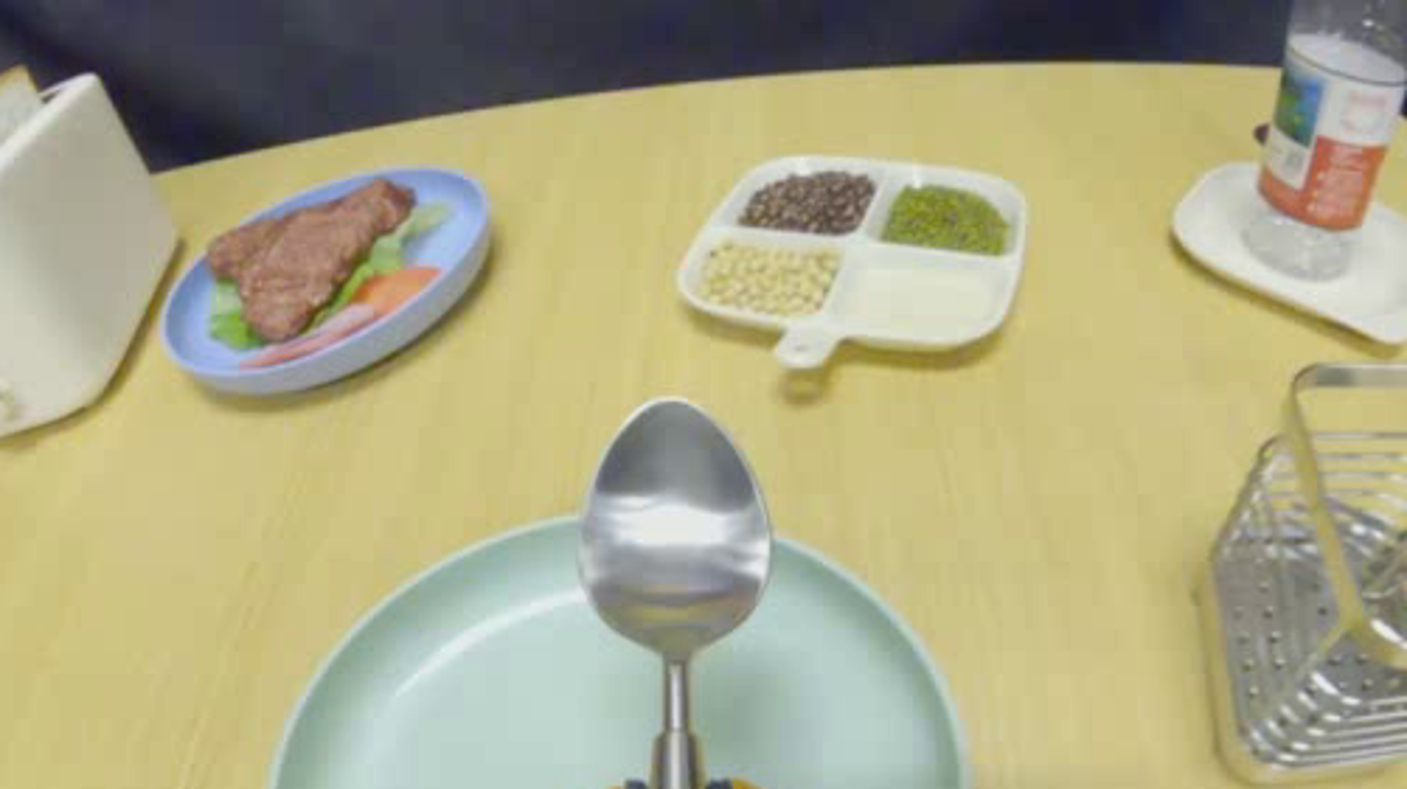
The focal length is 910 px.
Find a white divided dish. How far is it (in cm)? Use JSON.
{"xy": [919, 301], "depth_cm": 39.9}
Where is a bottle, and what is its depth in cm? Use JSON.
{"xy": [1343, 82], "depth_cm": 30.2}
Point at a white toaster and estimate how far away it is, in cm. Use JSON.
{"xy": [7, 265], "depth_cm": 34.3}
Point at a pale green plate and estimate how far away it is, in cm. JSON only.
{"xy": [481, 708], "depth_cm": 26.4}
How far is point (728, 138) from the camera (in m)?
0.57
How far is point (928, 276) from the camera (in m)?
0.41
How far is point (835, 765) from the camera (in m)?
0.24
